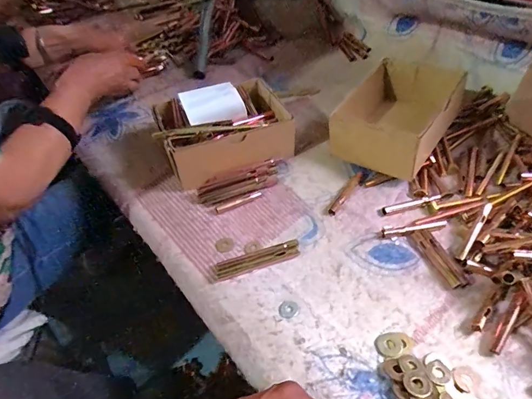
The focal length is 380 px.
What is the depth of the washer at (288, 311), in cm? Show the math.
Opposite edges: (278, 309), (298, 309)
Real size ≈ 2.3 cm
Apparent size = 298 − 278 = 20 px
Depth = focal length × real size ÷ apparent size = 380 × 2.3 ÷ 20 = 43.7 cm
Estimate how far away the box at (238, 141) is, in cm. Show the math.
Opposite edges: (165, 153), (289, 111)
Real size ≈ 19.3 cm
Apparent size = √((289 − 165)² + (153 − 111)²) = 131 px
Depth = focal length × real size ÷ apparent size = 380 × 19.3 ÷ 131 = 56.0 cm
